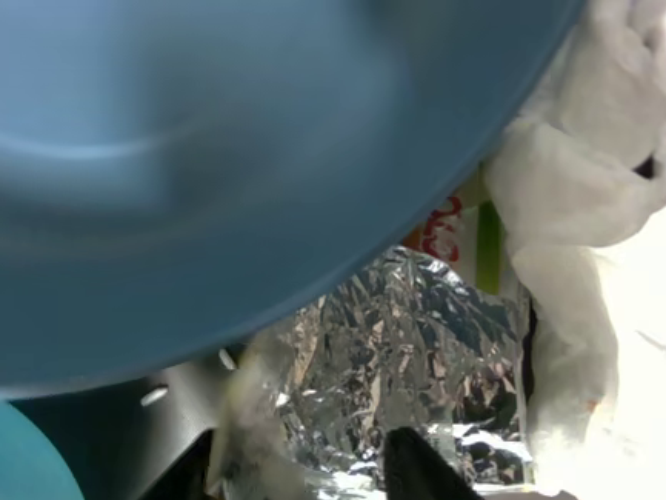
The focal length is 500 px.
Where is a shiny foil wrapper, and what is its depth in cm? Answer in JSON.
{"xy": [394, 356], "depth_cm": 9.9}
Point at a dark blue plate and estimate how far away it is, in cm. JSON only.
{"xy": [114, 170], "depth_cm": 11.7}
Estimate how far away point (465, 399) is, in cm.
10.0
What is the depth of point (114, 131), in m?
0.117
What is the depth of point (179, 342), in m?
0.077
